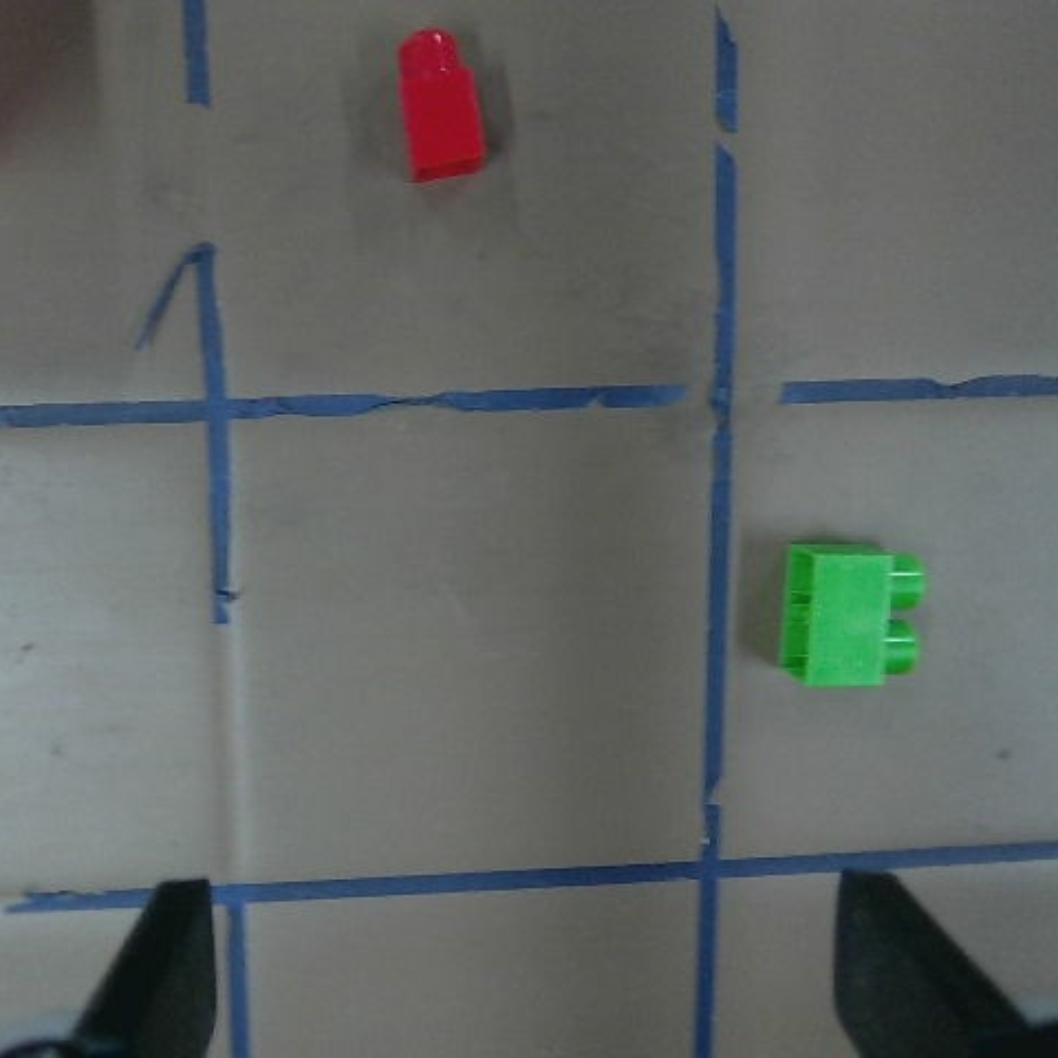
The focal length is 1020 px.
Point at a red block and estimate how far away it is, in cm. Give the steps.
Location: (446, 144)
Opposite edges: (405, 108), (477, 98)
Size in the image = √((477 - 405)² + (108 - 98)²) = 73 px
Physical size ≈ 3.1 cm
Distance from the camera = focal length × physical size / size in the image = 1020 × 3.1 / 73 = 43.3 cm
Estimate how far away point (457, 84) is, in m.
0.43
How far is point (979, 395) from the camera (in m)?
0.49
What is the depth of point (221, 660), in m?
0.49
